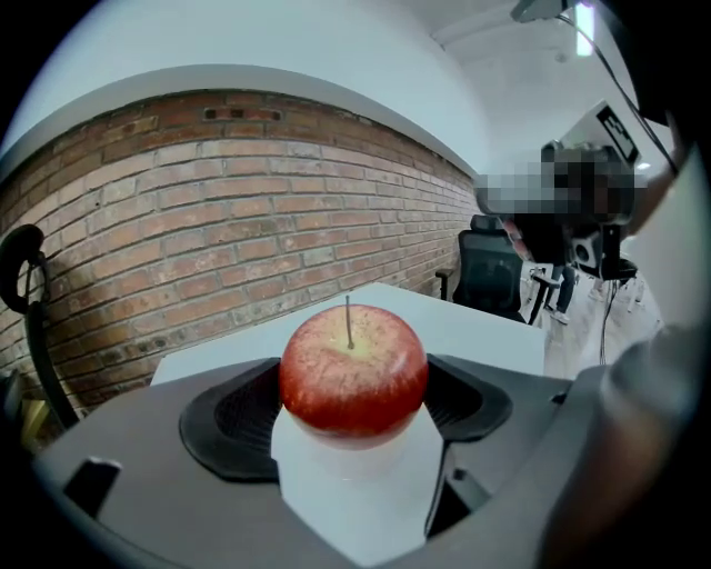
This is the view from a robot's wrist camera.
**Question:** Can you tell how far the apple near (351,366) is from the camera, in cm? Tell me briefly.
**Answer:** Measured from the camera, the apple near (351,366) is 5.8 cm away.

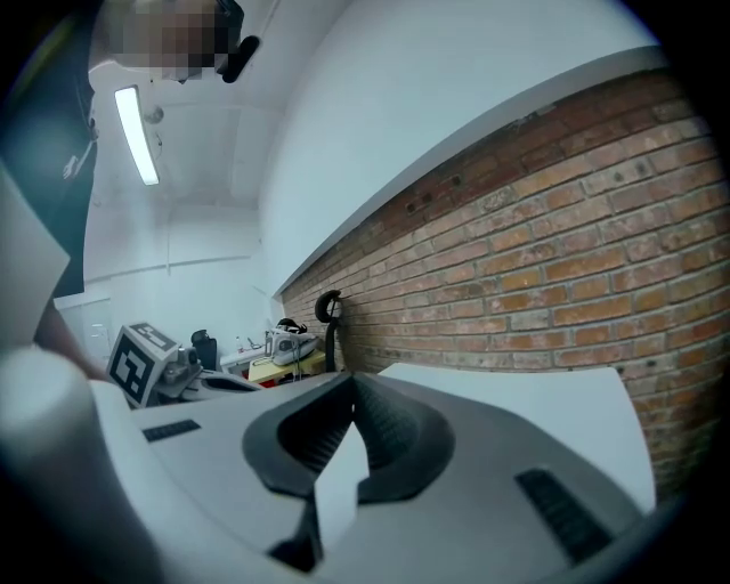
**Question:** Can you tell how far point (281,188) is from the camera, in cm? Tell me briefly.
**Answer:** Measured from the camera, point (281,188) is 131.7 cm away.

